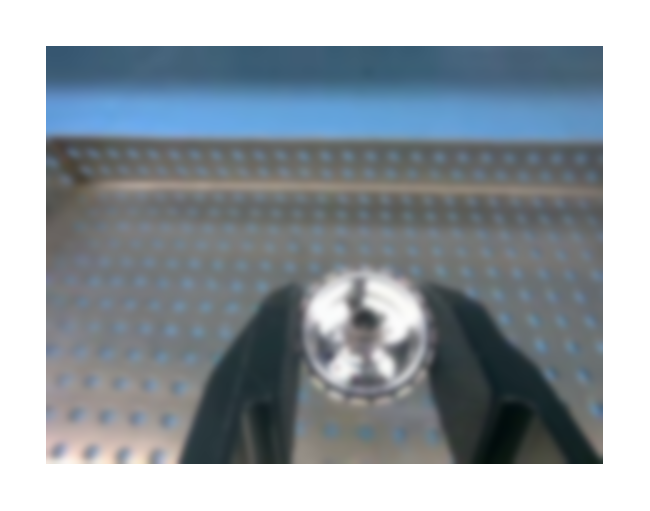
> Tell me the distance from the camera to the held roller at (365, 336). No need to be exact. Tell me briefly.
It's roughly 9 cm from the lens.
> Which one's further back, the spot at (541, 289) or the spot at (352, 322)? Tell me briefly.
My answer is the spot at (541, 289).
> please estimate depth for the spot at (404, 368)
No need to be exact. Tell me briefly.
Maybe 9 cm.
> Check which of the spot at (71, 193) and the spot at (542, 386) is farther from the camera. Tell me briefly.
the spot at (71, 193)
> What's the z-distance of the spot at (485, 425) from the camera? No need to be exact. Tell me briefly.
Roughly 6 cm from the viewpoint.
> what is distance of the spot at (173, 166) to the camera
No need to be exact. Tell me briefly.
27 cm from the camera.
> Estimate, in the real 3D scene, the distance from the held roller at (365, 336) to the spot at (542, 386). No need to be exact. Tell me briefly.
They're about 4 cm apart.
